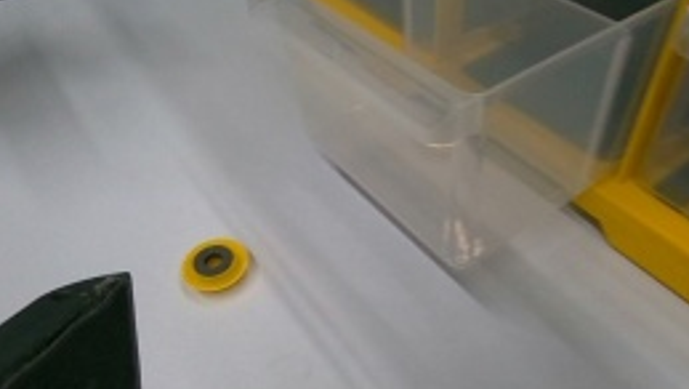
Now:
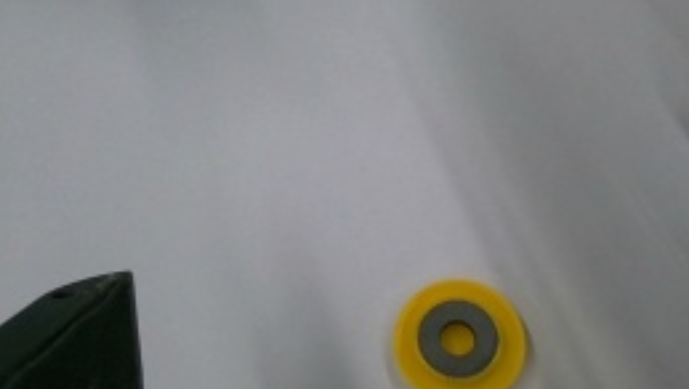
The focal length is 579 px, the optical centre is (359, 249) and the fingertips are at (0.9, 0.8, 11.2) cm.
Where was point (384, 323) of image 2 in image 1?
[177, 268]
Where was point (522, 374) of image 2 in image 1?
[248, 270]
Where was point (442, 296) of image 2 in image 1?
[204, 246]
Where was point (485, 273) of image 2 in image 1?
[227, 233]
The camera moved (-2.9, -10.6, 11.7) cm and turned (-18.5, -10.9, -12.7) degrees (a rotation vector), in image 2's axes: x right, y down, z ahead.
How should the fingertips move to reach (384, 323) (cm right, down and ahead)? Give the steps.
In image 1: (177, 268)
Lens distortion: small
With the camera's turn undone = (177, 268) rotated by (18.5, 10.9, 12.7) degrees = (308, 51)
Disparity in y = 51 − 323 = -272 px
Pixels from centre = 51 − 249 = -198 px
Depth = (focal length × move down − pixels from centre × move ahead) ÷ disparity = (579 × (-10.6) − (-198) × 11.7) ÷ (-272) = (-6137.4 − (-2316.6)) ÷ (-272) = -3820.8 ÷ (-272) = 14.0 cm
Right of the camera = (x − centre x) × depth ÷ focal length = (384 − 359) × 14.0 ÷ 579 = 0.6 cm
Down from the camera = (y − centre y) × depth ÷ focal length = (323 − 249) × 14.0 ÷ 579 = 1.8 cm
Offset = (right, down, depth) − fingertips = (0.6, 1.8, 14.0) − (0.9, 0.8, 11.2) = (-0.3, 1.0, 2.8) cm
Is that point where the fingertips would close? no
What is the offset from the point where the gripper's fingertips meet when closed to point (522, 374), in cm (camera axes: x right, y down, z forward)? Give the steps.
In image 1: (248, 270)
Lens distortion: small
With the camera's turn undone = (248, 270) rotated by (18.5, 10.9, 12.7) degrees = (376, 67)
Disparity in y = 67 − 374 = -307 px
Pixels from centre = 67 − 249 = -182 px
Depth = (focal length × move down − pixels from centre × move ahead) ÷ disparity = (579 × (-10.6) − (-182) × 11.7) ÷ (-307) = (-6137.4 − (-2129.4)) ÷ (-307) = -4008 ÷ (-307) = 13.1 cm
Right of the camera = (x − centre x) × depth ÷ focal length = (522 − 359) × 13.1 ÷ 579 = 3.7 cm
Down from the camera = (y − centre y) × depth ÷ focal length = (374 − 249) × 13.1 ÷ 579 = 2.8 cm
Offset = (right, down, depth) − fingertips = (3.7, 2.8, 13.1) − (0.9, 0.8, 11.2) = (2.8, 2.0, 1.9) cm
Is that point where the fingertips would close? no
